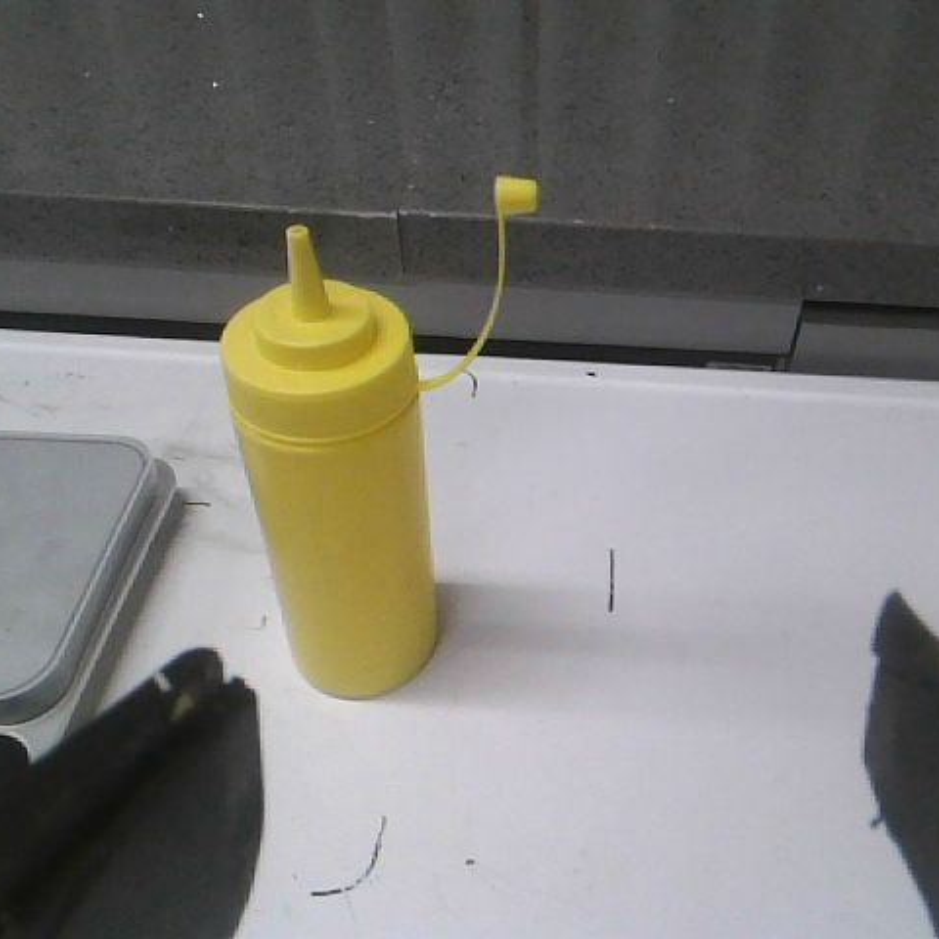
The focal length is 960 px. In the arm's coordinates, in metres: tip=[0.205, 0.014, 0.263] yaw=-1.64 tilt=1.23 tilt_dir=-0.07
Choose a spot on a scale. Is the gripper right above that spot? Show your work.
Scale: pixel (44, 529)
Where the gripper would land: below the picture
Gap right in the picture ~ -0.216 m
Gap up in the picture ~ 0.226 m
Picture right, in the arm's axes = (cos(yaw), sin(yaw)) = (cos(-1.64), sin(-1.64)) = (-0.069, -0.998)
Picture up, in the arm's axes = (-sin(yaw), cos(yaw)) = (0.998, -0.069)
Move = gap right * picture right + gap up * picture up = -0.216 * (-0.069, -0.998) + 0.226 * (0.998, -0.069) = (0.240, 0.200) m
Target = tip + move = (0.205, 0.014) + (0.240, 0.200) = (0.445, 0.214) m
Distance to move = sqrt(0.240**2 + 0.200**2) = 0.312 m
Lined up (within 0.02 m)? 0.312 >= 0.02, so no
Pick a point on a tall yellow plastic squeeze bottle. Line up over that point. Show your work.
Tall yellow plastic squeeze bottle: pixel (317, 357)
Where the gripper would land: below the picture
Gap right in the picture ~ -0.070 m
Gap up in the picture ~ 0.174 m
Picture right, in the arm's axes = (cos(yaw), sin(yaw)) = (cos(-1.64), sin(-1.64)) = (-0.069, -0.998)
Picture up, in the arm's axes = (-sin(yaw), cos(yaw)) = (0.998, -0.069)
Move = gap right * picture right + gap up * picture up = -0.070 * (-0.069, -0.998) + 0.174 * (0.998, -0.069) = (0.178, 0.058) m
Target = tip + move = (0.205, 0.014) + (0.178, 0.058) = (0.383, 0.072) m
Distance to move = sqrt(0.178**2 + 0.058**2) = 0.187 m
Lined up before moving (within 0.02 m)? 0.187 >= 0.02, so no
